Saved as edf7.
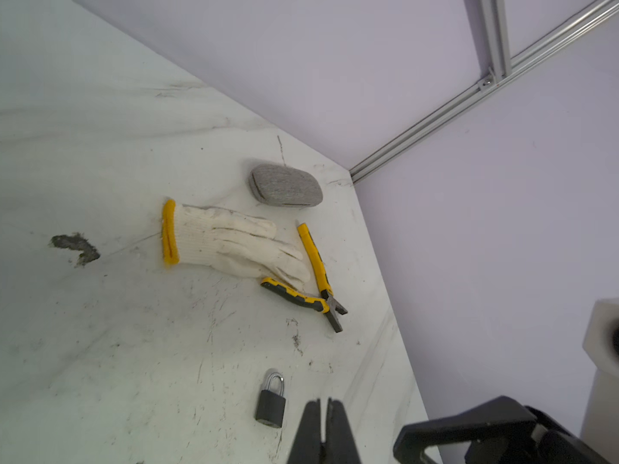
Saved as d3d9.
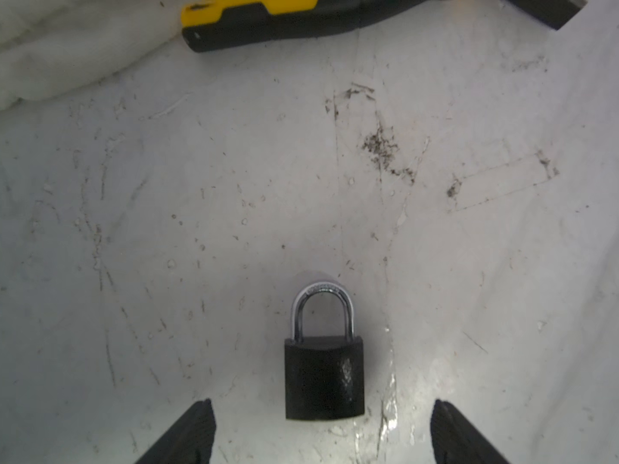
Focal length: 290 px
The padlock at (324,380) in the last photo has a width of 3 cm.
